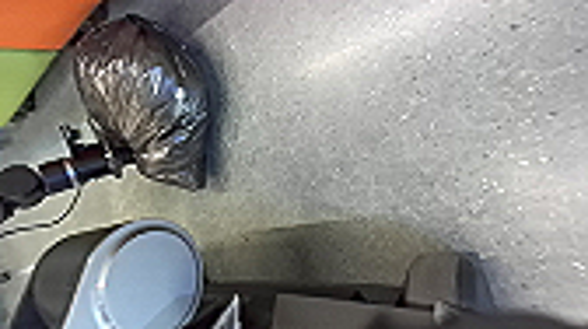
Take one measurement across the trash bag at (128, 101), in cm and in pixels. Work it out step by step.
Real span: about 21.5 cm
Endpoints: (85, 101), (204, 101)
Apparent span = 204 - 85 = 119 px
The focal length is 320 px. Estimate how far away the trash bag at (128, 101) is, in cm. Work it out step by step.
Depth = focal length * real span / apparent span = 320 * 21.5 / 119 = 57.8 cm
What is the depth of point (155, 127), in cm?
55.5
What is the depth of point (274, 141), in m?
0.558
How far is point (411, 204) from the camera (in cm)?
44.0
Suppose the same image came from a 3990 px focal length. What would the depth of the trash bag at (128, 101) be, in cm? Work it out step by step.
Depth = focal length * real span / apparent span = 3990 * 21.5 / 119 = 720.9 cm
